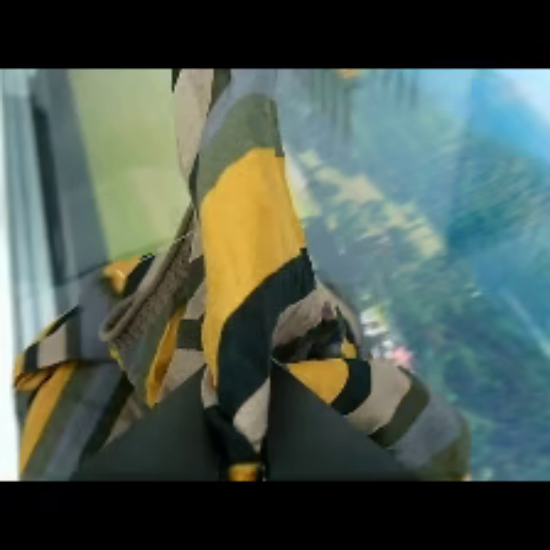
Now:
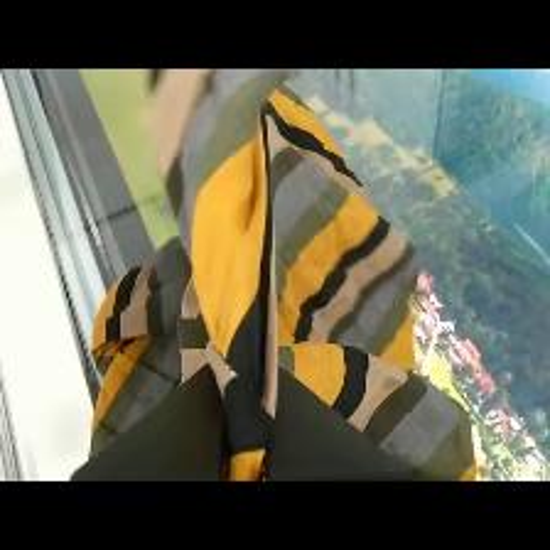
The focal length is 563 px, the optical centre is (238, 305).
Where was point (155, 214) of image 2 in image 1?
hidden
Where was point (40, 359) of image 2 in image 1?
out of view
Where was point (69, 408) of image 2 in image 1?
out of view
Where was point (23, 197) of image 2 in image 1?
out of view
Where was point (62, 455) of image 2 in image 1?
out of view
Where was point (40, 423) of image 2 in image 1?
out of view
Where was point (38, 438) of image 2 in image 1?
out of view
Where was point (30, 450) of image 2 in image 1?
out of view
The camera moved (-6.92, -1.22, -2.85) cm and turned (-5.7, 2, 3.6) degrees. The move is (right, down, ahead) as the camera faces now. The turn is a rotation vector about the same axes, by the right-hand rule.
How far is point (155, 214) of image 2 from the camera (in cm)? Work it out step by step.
In image 1: hidden, so can't triangulate
Depth by eye ≈ 63.5 cm
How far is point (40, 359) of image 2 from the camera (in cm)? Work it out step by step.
In image 1: out of view, so can't triangulate
Depth by eye ≈ 54.4 cm
